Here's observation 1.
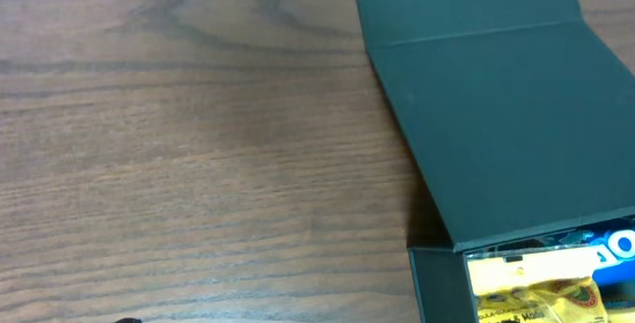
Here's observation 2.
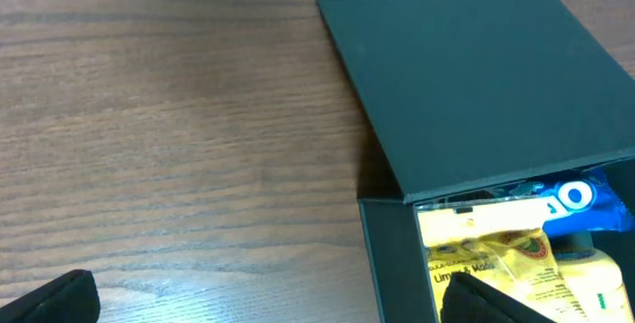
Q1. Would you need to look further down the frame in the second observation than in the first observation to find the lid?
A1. No.

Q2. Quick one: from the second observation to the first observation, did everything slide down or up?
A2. Down.

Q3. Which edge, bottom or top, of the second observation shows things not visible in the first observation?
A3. Bottom.

